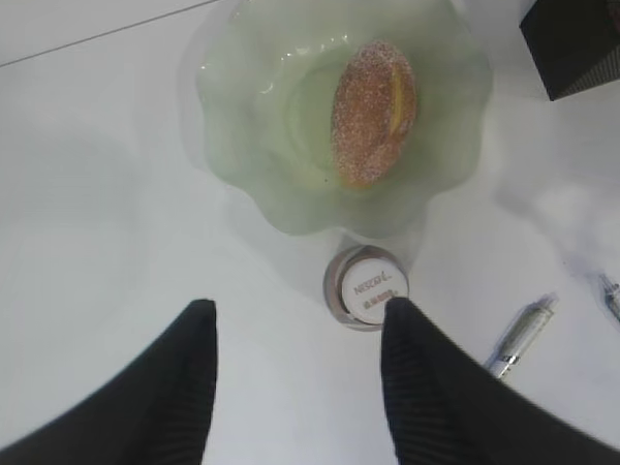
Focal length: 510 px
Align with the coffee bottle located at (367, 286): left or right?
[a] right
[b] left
[a] right

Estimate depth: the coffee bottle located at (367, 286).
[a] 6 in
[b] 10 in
[b] 10 in

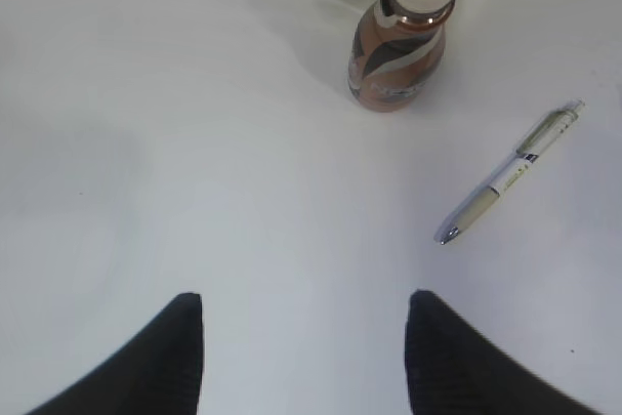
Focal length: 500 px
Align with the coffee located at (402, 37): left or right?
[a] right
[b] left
[a] right

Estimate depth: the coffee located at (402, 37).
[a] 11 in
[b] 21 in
[a] 11 in

